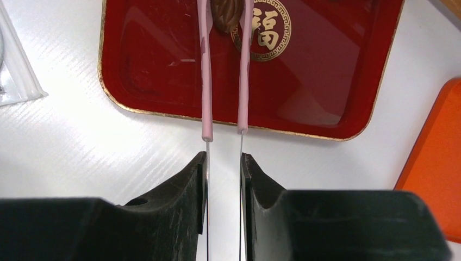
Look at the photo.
Lining my fingers up with the red tray at x=322, y=39 takes a sideways move of 9 centimeters right.
In the left-right direction, the orange divided box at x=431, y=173 is displaced from the claw by 24 centimeters right.
